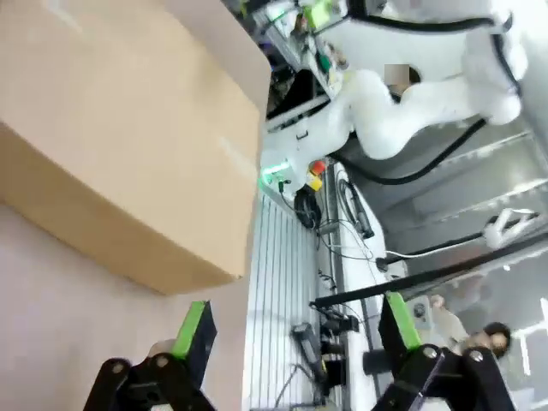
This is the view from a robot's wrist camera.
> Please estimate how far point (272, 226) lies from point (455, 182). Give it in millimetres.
about 2830 millimetres
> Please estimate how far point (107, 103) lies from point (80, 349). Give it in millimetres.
about 201 millimetres
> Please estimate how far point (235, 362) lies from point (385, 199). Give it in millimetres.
about 3299 millimetres
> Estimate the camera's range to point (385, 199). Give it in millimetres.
about 3383 millimetres
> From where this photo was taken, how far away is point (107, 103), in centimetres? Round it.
about 19 centimetres
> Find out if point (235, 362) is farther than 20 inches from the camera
nope
